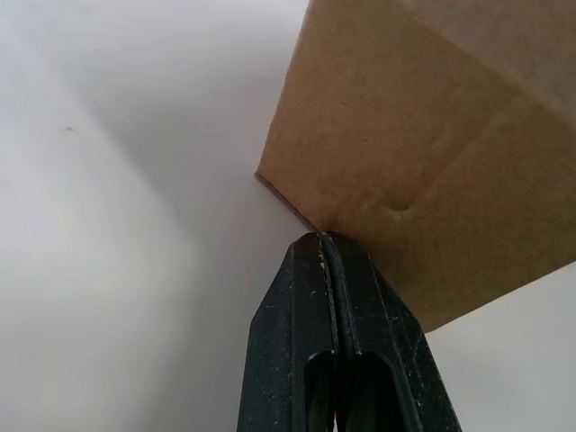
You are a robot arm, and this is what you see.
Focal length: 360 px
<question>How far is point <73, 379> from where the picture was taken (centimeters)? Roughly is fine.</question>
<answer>About 8 centimeters.</answer>
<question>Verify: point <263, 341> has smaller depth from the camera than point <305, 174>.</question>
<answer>Yes.</answer>
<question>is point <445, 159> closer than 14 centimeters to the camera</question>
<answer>Yes.</answer>
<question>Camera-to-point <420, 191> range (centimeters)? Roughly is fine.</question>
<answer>Maybe 7 centimeters.</answer>
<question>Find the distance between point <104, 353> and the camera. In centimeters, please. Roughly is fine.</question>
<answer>I'd estimate 8 centimeters.</answer>
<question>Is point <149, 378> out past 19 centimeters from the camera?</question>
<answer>No.</answer>
